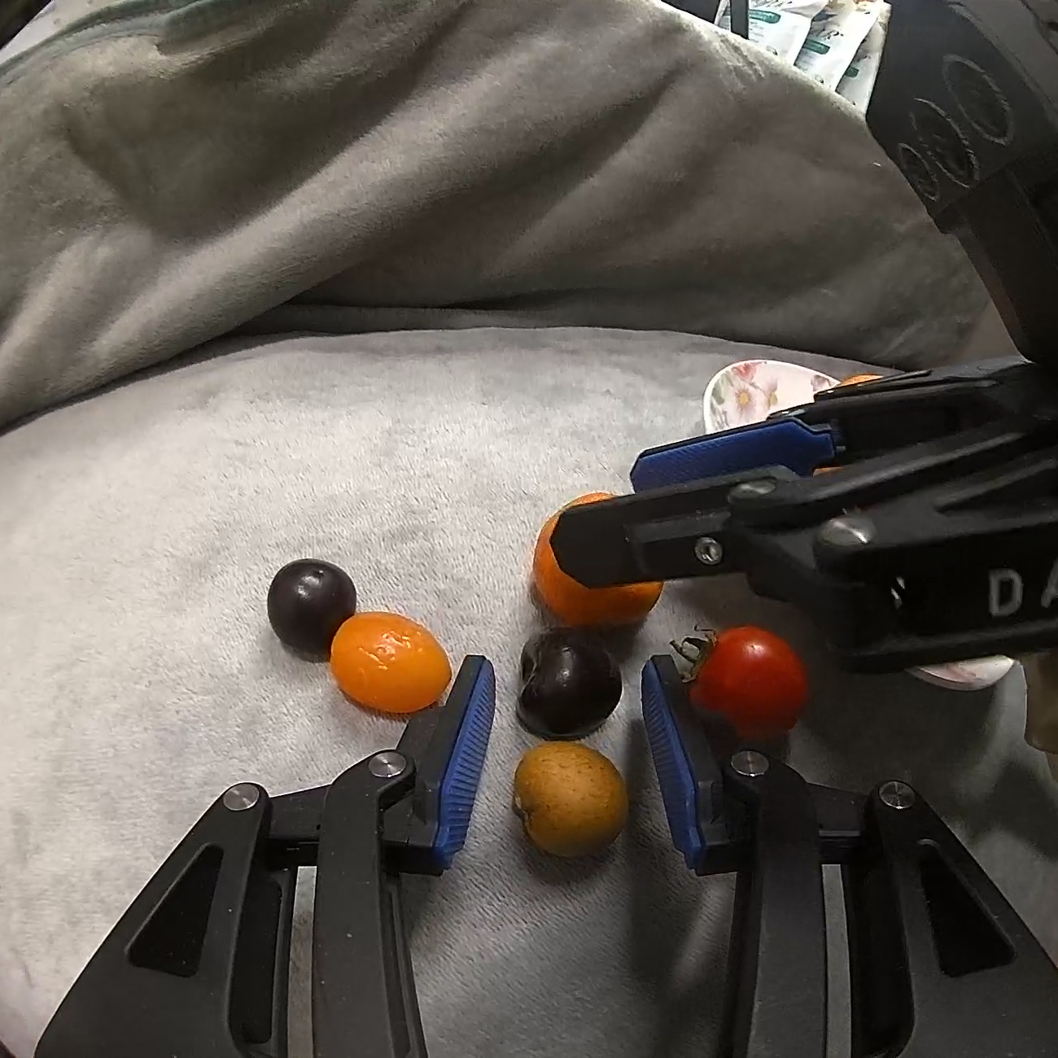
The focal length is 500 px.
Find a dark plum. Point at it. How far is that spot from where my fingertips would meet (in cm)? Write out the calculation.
Where the fingertips would meet: pixel (567, 671), depth ≈ 13.1 cm
Dark plum: pixel (568, 681), depth ≈ 11.3 cm
Forward = object depth − fingertip depth = 11.3 − 13.1 = -1.8 cm
Right of the fingertips ≈ 0.0 cm
Down from the fingertips ≈ -0.2 cm
Straight-line distance = √(forward² + right² + down²) = √((-1.8)² + 0.0² + (-0.2)²) = 1.8 cm
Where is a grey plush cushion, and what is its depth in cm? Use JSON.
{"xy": [213, 488], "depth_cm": 13.7}
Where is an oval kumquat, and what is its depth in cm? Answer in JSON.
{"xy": [389, 662], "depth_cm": 10.4}
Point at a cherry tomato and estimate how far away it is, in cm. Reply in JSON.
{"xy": [752, 679], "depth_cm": 11.8}
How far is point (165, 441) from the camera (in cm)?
14.2
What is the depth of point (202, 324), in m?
0.158
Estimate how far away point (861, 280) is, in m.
0.290
